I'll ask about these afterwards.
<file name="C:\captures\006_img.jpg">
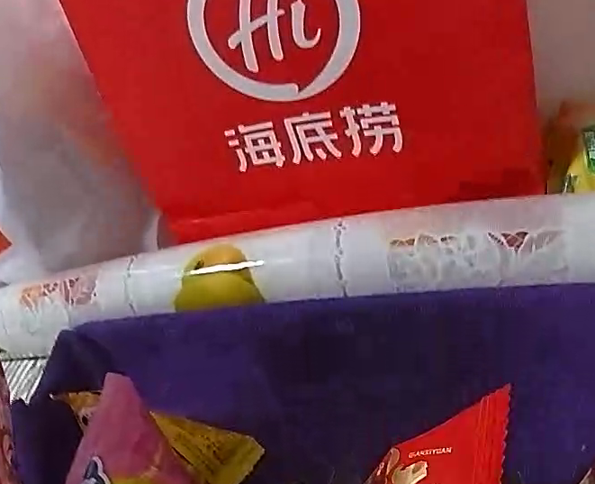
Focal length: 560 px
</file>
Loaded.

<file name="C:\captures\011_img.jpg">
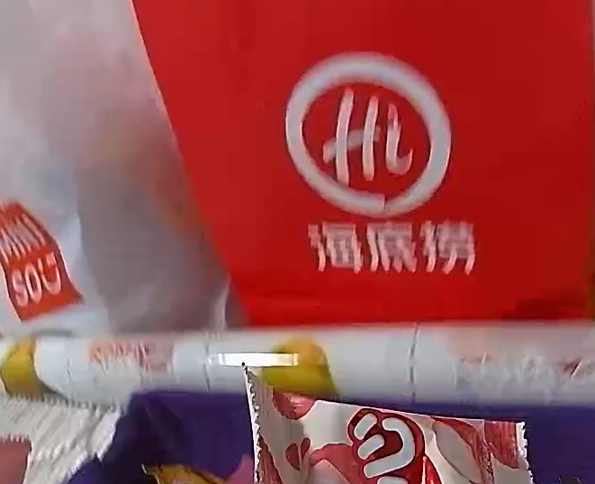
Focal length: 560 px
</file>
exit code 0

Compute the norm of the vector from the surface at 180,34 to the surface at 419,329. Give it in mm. Around 201 millimeters.
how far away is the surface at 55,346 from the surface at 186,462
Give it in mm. Around 147 millimeters.
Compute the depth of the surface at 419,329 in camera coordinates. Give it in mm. Around 279 millimeters.
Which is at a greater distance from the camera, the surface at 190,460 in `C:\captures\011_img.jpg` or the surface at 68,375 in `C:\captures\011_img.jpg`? The surface at 68,375 in `C:\captures\011_img.jpg`.
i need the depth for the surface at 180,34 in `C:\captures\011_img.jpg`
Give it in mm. Around 277 millimeters.
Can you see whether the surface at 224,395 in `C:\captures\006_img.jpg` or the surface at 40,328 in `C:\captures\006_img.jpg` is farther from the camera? The surface at 40,328 in `C:\captures\006_img.jpg`.
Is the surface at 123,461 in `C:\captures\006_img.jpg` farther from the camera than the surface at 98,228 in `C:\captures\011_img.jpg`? No.
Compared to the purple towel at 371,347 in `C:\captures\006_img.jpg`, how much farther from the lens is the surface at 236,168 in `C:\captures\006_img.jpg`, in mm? Around 60 millimeters.
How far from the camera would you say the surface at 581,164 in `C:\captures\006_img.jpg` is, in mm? Around 265 millimeters.
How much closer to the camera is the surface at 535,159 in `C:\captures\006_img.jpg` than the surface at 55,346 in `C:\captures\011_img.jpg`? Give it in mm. 128 millimeters.
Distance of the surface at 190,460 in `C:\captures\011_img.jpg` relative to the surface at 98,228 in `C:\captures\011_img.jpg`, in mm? Around 155 millimeters.
